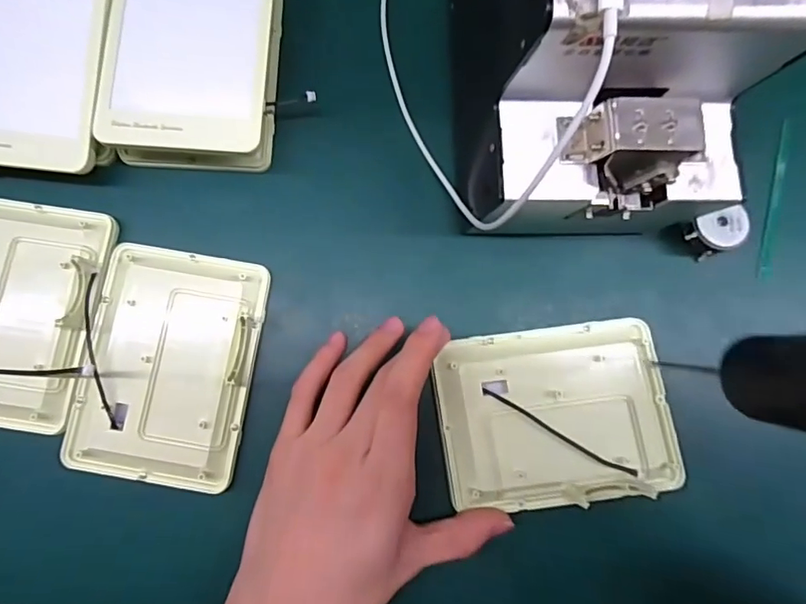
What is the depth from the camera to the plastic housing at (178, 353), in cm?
30.8
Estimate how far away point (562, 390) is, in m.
0.29
